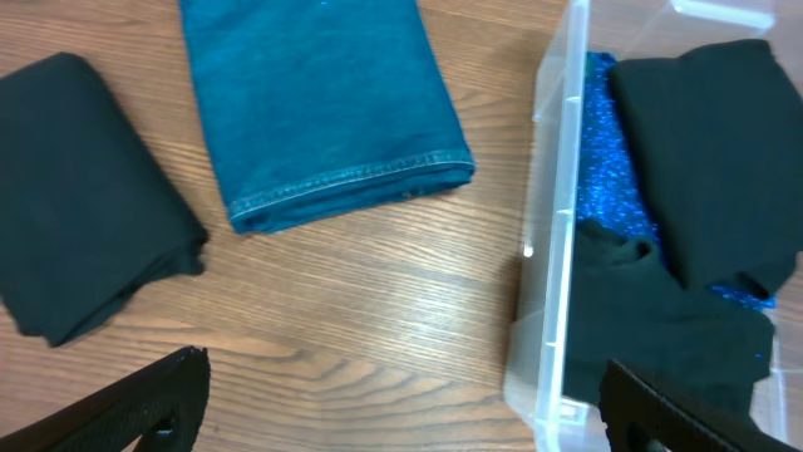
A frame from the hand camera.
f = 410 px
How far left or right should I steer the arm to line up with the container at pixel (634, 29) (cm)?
20.9 right
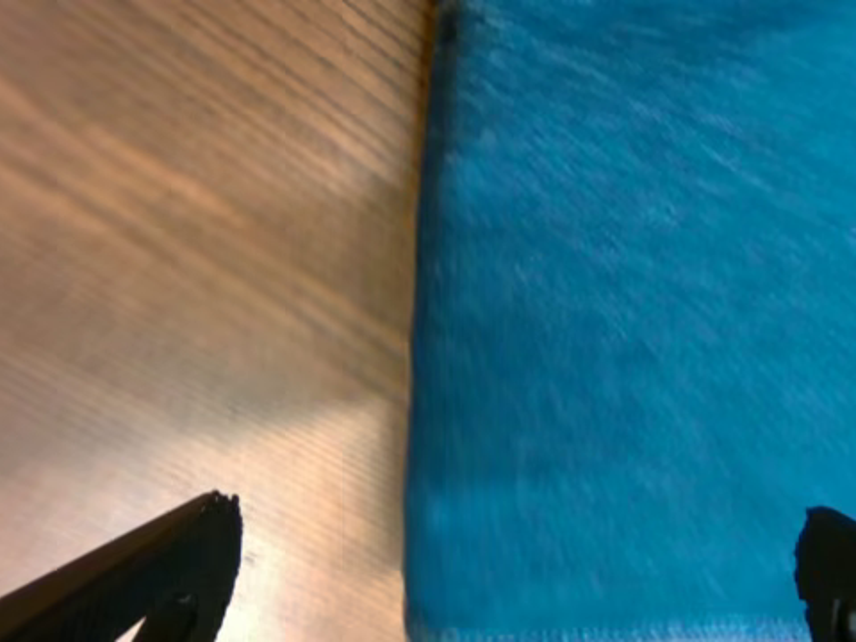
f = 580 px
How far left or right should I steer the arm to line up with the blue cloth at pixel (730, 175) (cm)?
6.1 right
